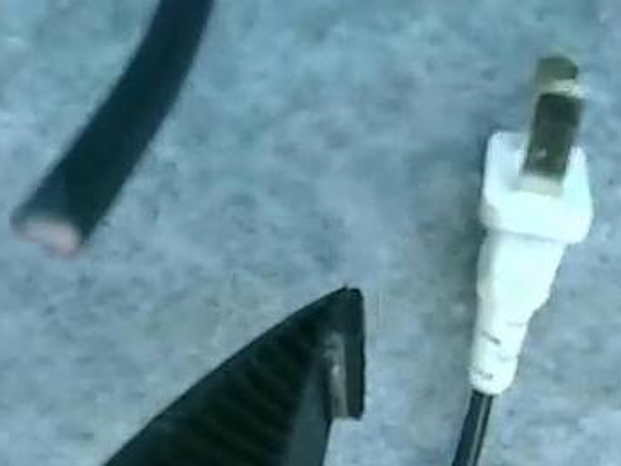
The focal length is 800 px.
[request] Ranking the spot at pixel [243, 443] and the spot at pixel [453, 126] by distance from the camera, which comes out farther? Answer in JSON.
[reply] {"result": "spot at pixel [453, 126]"}
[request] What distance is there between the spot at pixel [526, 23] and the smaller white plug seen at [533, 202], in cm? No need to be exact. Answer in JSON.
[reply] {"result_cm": 3}
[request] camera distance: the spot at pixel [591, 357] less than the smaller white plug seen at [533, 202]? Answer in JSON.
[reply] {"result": false}
